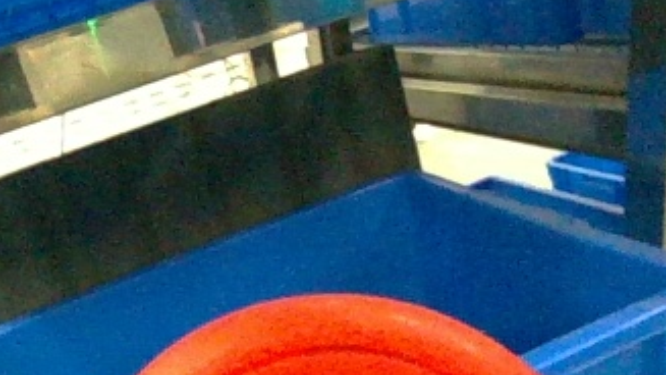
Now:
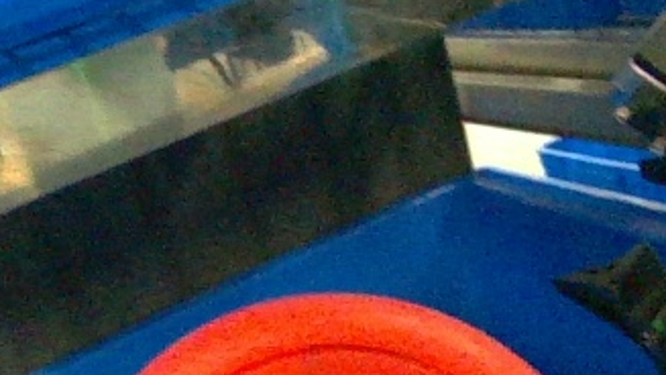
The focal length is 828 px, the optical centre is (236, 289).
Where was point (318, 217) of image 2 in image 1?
[275, 199]
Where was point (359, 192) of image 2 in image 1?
[313, 180]
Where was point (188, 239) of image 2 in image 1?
[158, 212]
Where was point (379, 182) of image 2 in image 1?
[332, 172]
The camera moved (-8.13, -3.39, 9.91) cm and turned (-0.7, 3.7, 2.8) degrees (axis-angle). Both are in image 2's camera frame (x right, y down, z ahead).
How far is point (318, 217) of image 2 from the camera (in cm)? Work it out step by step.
Same point in image 1: (275, 199)
Lens distortion: small
Without the rotation = (275, 199) rotated by (0.7, -3.7, -2.8) degrees = (217, 188)
Disparity in x = 217 - 318 = -101 px
Pixels from centre = 217 - 236 = -19 px
Depth = (focal length · move right - pixels from centre · move ahead) / disparity = (828 · (-8.13) - (-19) · 9.91) / (-101) = (-6731.64 - (-188.29)) / (-101) = -6543.35 / (-101) = 64.8 cm
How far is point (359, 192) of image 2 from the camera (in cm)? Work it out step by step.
Same point in image 1: (313, 180)
Lens distortion: small
Without the rotation = (313, 180) rotated by (0.7, -3.7, -2.8) degrees = (254, 168)
Disparity in x = 254 - 359 = -105 px
Pixels from centre = 254 - 236 = 18 px
Depth = (focal length · move right - pixels from centre · move ahead) / disparity = (828 · (-8.13) - 18 · 9.91) / (-105) = (-6731.64 - 178.38) / (-105) = -6910.02 / (-105) = 65.8 cm
